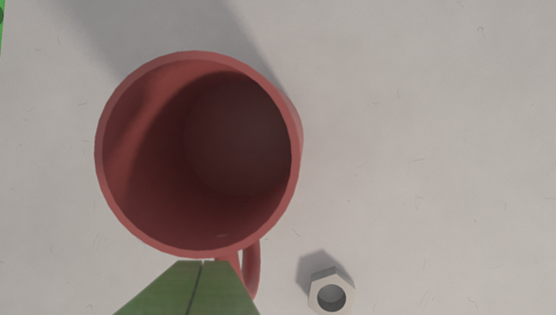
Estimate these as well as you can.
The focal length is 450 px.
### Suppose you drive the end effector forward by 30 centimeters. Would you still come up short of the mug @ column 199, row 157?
no

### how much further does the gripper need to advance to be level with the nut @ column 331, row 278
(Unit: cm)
~9.8 centimeters

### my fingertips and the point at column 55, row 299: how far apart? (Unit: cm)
~19.9 centimeters

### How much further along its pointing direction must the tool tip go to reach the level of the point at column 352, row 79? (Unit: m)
~0.147 meters

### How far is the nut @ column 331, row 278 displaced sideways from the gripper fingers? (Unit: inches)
2.0 inches to the right

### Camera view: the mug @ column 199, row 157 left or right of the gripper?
left

